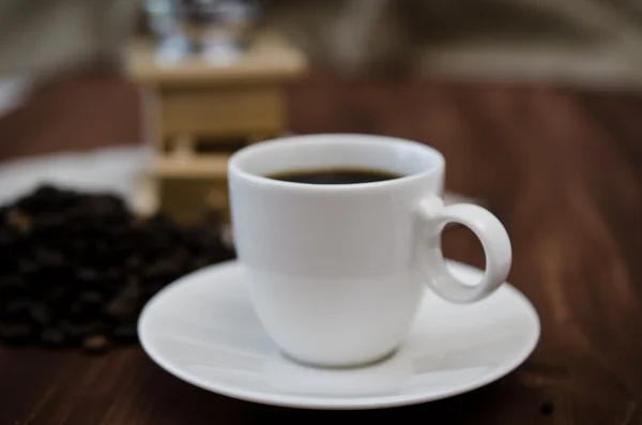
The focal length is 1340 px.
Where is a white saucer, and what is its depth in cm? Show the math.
Pixel: (260, 374)
Edge pixels: (141, 342), (530, 351)
Span in the image = √((530 − 141)² + (351 − 342)²) = 389 px
True span ≈ 13.6 cm
Depth = focal length × true span / span in the image = 1340 × 13.6 / 389 = 46.8 cm
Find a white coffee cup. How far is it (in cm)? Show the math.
Pixel: (350, 243)
Edge pixels: (232, 226), (508, 267)
Span in the image = √((508 − 232)² + (267 − 226)²) = 279 px
True span ≈ 9.5 cm
Depth = focal length × true span / span in the image = 1340 × 9.5 / 279 = 45.6 cm
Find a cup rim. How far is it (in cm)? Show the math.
Pixel: (331, 139)
Edge pixels: (228, 163), (444, 161)
Span in the image = √((444 − 228)² + (163 − 161)²) = 216 px
True span ≈ 7.8 cm
Depth = focal length × true span / span in the image = 1340 × 7.8 / 216 = 48.4 cm
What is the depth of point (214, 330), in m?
0.488
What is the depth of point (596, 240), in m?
0.606
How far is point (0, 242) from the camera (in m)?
0.542
